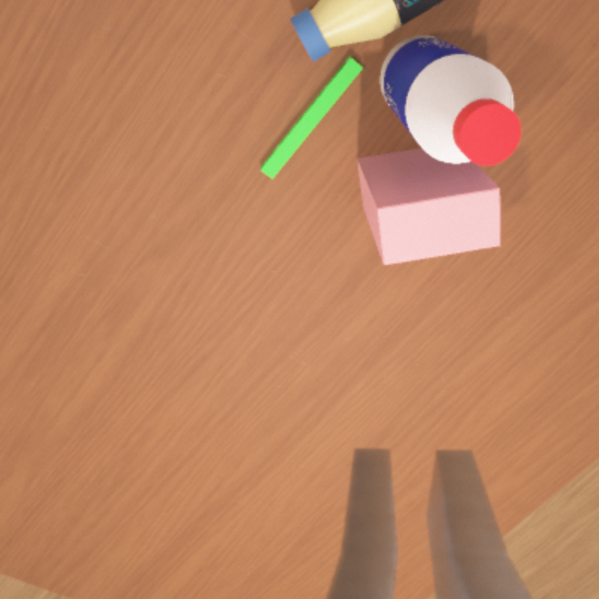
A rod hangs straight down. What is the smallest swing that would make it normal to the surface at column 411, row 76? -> about 90°
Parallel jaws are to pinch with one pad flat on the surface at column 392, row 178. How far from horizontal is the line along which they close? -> about 0°
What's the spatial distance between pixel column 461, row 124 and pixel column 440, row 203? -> about 3 in
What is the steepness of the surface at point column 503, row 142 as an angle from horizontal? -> about 0°
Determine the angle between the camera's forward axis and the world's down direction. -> about 31°
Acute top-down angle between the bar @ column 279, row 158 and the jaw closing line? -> about 50°
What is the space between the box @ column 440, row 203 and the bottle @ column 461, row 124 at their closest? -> about 1 in
